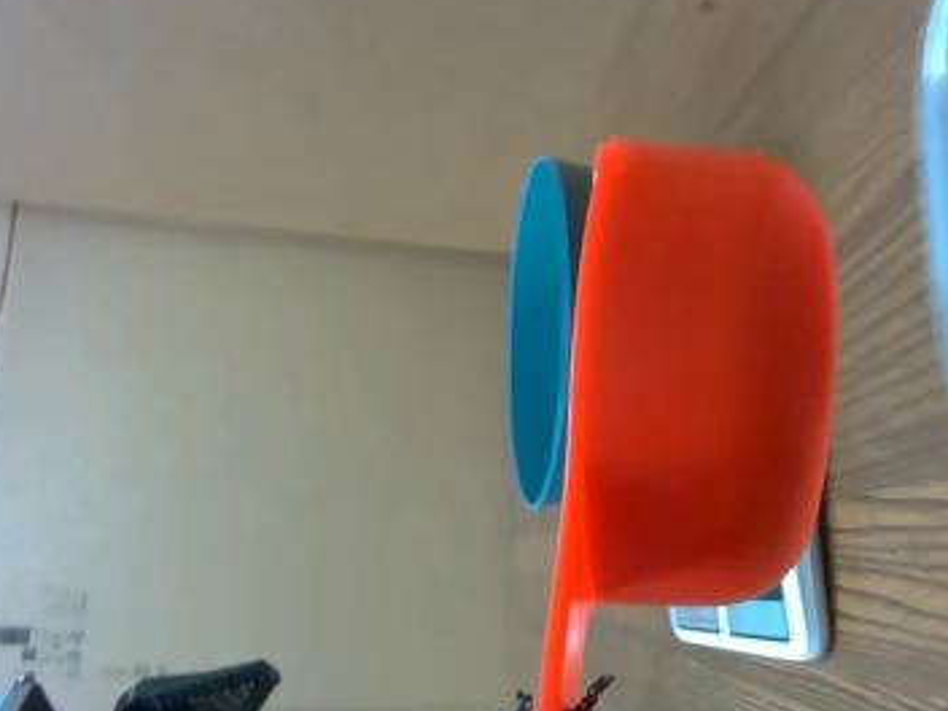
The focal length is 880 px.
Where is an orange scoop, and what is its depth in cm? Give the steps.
Location: (706, 262)
Edges: (564, 511), (808, 534)
Span in the image = √((808 - 564)² + (534 - 511)²) = 245 px
Actual span ≈ 2.9 cm
Depth = focal length × actual span / span in the image = 880 × 2.9 / 245 = 10.4 cm
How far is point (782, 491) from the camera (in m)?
0.099
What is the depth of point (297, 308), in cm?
113.5
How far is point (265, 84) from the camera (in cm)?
75.8
